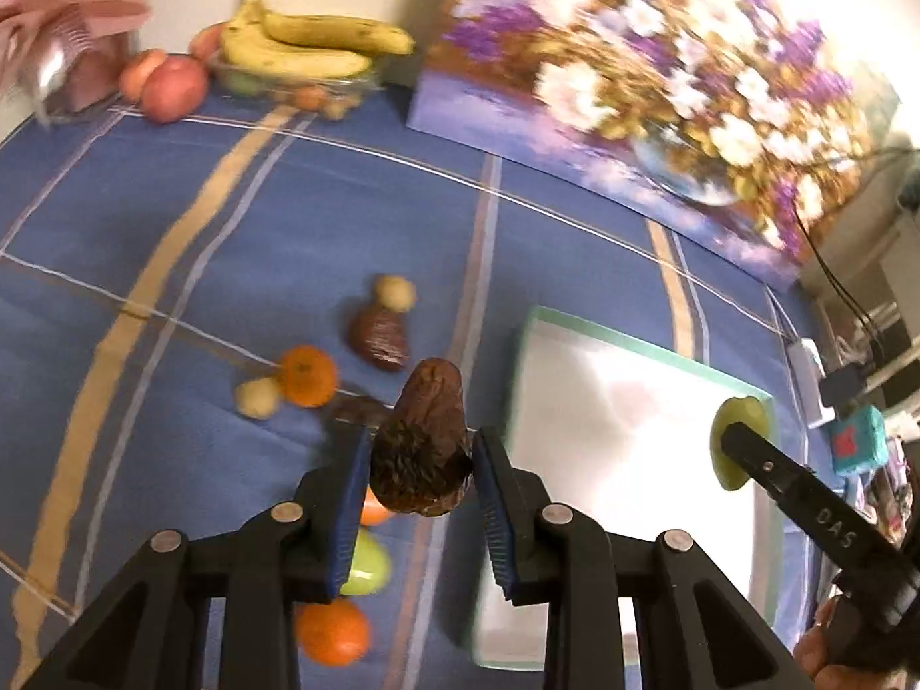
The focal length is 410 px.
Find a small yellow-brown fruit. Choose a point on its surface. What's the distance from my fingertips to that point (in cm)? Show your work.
Where the fingertips would meet: pixel (414, 433), depth ~ 13.1 cm
Small yellow-brown fruit: pixel (393, 293), depth ~ 26.5 cm
Forward = object depth - fingertip depth = 26.5 - 13.1 = 13.4 cm
Right of the fingertips ~ -1.4 cm
Down from the fingertips ~ -5.7 cm
Distance = sqrt(forward**2 + right**2 + down**2) = sqrt(13.4**2 + (-1.4)**2 + (-5.7)**2) = 14.6 cm
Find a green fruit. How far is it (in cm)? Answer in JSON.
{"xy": [370, 567], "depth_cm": 17.0}
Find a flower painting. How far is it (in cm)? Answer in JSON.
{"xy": [629, 58], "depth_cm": 29.3}
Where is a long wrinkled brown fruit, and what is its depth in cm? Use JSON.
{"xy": [418, 470], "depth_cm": 11.3}
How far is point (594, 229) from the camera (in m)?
0.37
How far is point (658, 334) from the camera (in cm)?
31.5
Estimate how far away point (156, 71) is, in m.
0.30
